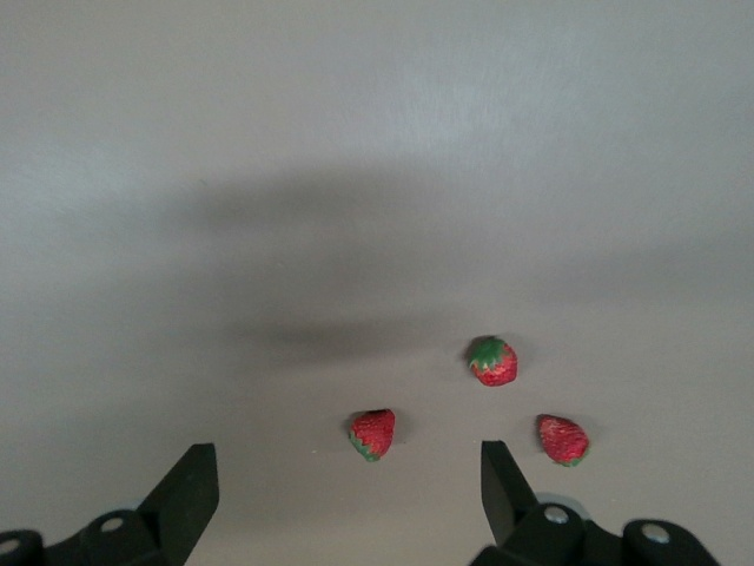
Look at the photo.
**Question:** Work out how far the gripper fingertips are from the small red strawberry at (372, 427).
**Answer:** Distance is 17.2 cm.

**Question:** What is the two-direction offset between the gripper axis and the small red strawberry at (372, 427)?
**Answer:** You'd move 0.7 cm to the right and 6.3 cm down.

